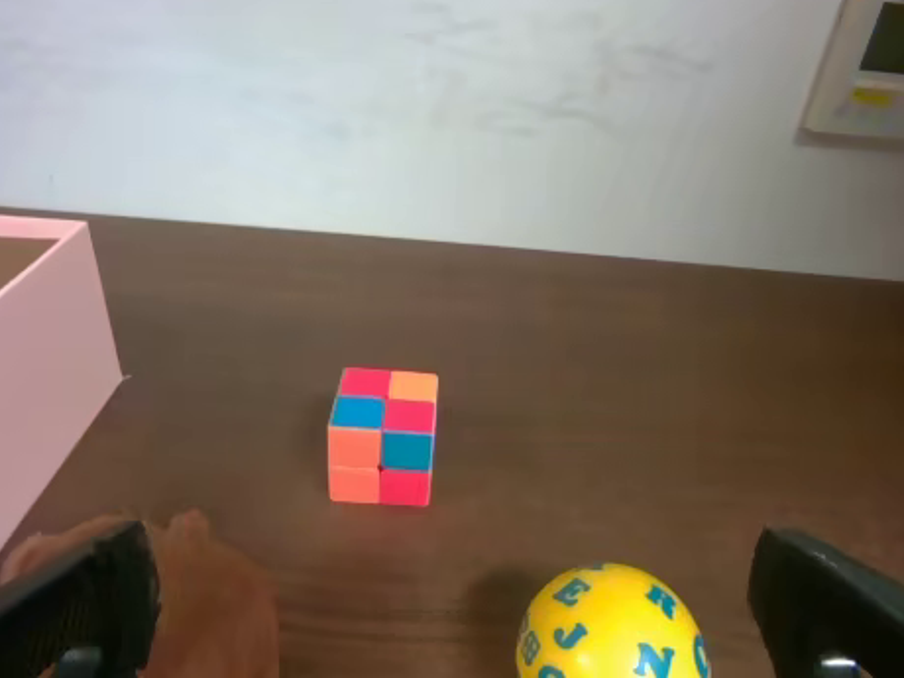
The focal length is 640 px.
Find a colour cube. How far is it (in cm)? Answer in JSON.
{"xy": [382, 425], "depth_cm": 30.6}
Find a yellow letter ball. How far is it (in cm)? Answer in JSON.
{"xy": [610, 627], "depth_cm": 20.6}
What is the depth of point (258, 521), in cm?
31.0
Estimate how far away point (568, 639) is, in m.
0.21
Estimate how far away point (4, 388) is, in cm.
27.3
